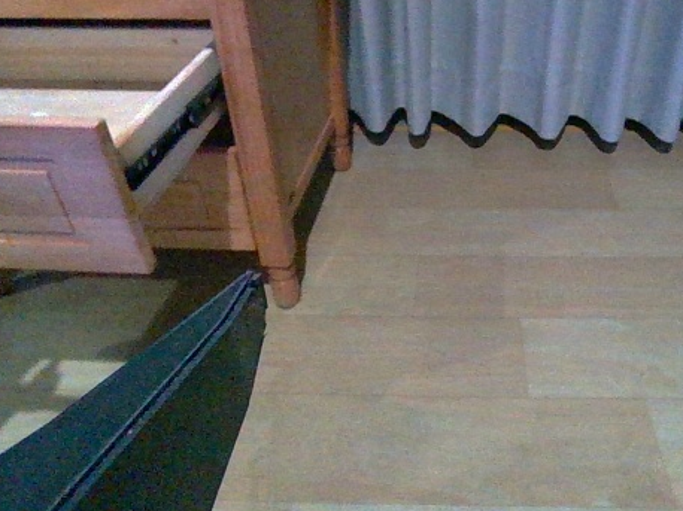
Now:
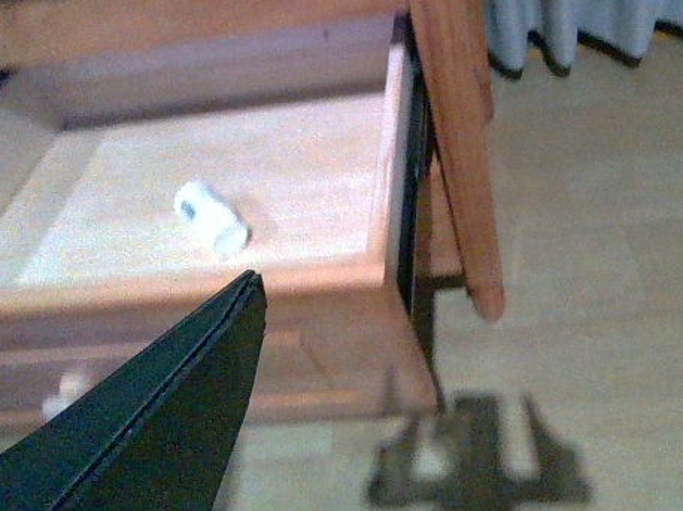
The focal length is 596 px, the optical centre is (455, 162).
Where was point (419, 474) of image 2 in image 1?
out of view
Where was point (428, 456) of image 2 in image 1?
out of view
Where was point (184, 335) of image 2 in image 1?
on the gripper
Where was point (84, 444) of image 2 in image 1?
on the gripper
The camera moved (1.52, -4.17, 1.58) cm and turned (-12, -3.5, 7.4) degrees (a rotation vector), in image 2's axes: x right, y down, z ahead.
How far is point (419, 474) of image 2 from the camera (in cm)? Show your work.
In image 1: out of view, so can't triangulate
Estimated depth ~ 57.9 cm
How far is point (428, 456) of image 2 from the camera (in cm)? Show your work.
In image 1: out of view, so can't triangulate
Estimated depth ~ 58.9 cm
